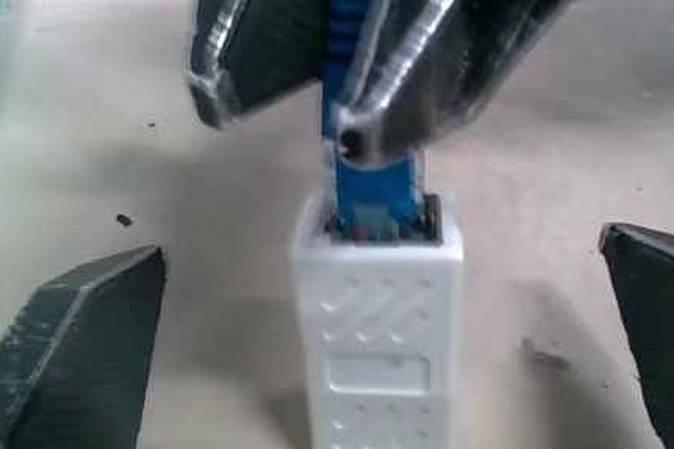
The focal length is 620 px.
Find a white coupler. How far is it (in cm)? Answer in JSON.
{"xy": [380, 327], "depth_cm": 8.0}
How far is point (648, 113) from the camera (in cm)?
14.5
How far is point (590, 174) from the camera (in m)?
0.13
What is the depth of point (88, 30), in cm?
18.0
